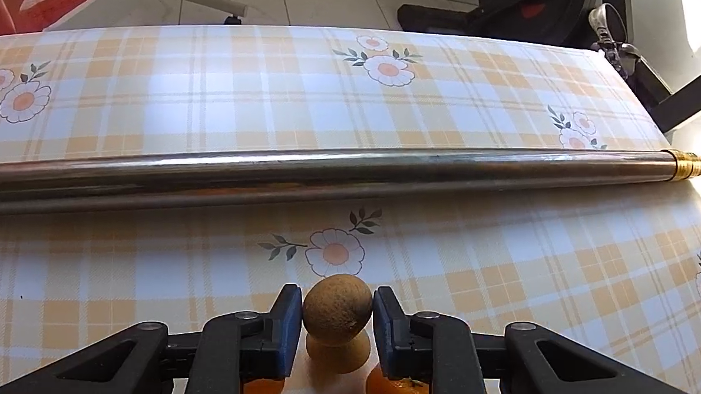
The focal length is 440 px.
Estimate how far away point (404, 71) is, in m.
0.334
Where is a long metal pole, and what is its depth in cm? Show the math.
Position in the image: (308, 174)
Endpoints: (309, 151), (311, 199)
Apparent size = sqrt((311 - 309)^2 + (199 - 151)^2) = 48 px
Real size ≈ 2.5 cm
Distance = focal length * real size / apparent size = 440 * 2.5 / 48 = 22.9 cm
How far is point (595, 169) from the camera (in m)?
0.285
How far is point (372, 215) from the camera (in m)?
0.248
